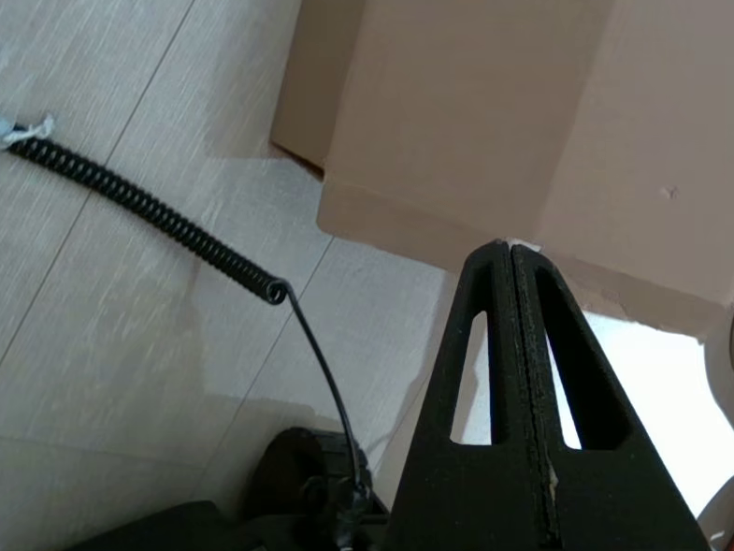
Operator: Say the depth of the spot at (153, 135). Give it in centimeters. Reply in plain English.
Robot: The estimated depth of the spot at (153, 135) from the camera is 53.6 cm.
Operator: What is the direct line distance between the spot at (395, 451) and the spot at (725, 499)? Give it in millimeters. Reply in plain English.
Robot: As the crow flies, the spot at (395, 451) to the spot at (725, 499) is 1045 mm.
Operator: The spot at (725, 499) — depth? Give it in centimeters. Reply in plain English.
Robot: Relative to the camera, the spot at (725, 499) sits at a depth of 133.0 cm.
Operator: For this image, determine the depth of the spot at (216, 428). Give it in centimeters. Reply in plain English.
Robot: The z-distance from the camera to the spot at (216, 428) is 64.7 cm.
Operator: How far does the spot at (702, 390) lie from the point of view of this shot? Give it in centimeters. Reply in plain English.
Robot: From the viewpoint of this photo, the spot at (702, 390) is 110.5 cm away.
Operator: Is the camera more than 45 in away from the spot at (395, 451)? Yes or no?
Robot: No
